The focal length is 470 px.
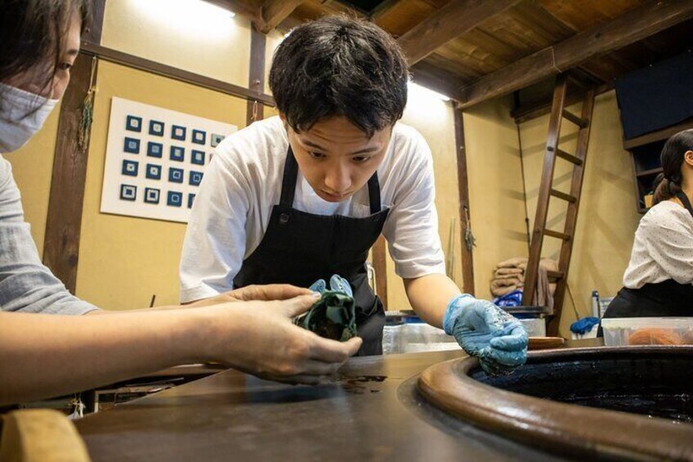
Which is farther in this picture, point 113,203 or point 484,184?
point 484,184

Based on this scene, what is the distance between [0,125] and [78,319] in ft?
2.35

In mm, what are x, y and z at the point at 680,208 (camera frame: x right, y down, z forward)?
(1947, -133, 2754)

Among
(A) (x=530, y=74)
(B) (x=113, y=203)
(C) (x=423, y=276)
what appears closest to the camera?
(C) (x=423, y=276)

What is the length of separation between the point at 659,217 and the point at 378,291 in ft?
8.33

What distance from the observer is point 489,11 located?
3.87 meters

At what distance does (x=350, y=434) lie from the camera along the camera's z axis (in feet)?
1.81

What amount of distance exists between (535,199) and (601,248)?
1.04 meters

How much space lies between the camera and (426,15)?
14.5 ft

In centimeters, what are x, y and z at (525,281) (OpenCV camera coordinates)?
(185, 52, 488)

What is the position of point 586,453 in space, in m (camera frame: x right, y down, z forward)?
(0.22, 0.20, 0.44)

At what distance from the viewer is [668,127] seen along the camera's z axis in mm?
4688

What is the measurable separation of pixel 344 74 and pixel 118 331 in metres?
0.82

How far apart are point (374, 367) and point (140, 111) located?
3186 mm

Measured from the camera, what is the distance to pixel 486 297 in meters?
5.50

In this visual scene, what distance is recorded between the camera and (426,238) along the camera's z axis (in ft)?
5.87

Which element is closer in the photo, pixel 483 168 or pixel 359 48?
pixel 359 48

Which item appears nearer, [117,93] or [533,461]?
[533,461]

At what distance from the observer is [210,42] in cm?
409

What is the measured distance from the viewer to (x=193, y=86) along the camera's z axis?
12.9 ft

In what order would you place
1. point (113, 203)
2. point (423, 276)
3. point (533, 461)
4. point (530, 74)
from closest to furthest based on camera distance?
1. point (533, 461)
2. point (423, 276)
3. point (113, 203)
4. point (530, 74)

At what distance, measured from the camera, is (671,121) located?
4656 millimetres

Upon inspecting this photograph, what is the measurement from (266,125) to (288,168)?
0.21 metres
